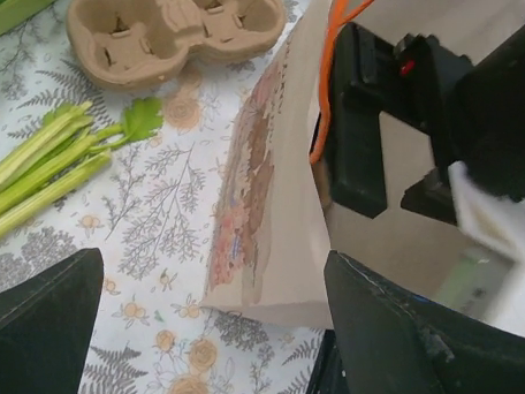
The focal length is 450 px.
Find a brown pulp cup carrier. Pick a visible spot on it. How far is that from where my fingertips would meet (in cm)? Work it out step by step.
Where the fingertips would meet: pixel (213, 261), depth ≈ 14.9 cm
Brown pulp cup carrier: pixel (136, 29), depth ≈ 46.7 cm
Ahead = object depth - fingertip depth = 46.7 - 14.9 = 31.8 cm
Right of the fingertips ≈ -8.3 cm
Down from the fingertips ≈ -20.2 cm
Total distance = √(ahead² + right² + down²) = √(31.8² + (-8.3)² + (-20.2)²) = 38.6 cm
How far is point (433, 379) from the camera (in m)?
0.076
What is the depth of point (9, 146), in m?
0.431
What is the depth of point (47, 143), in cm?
42.2
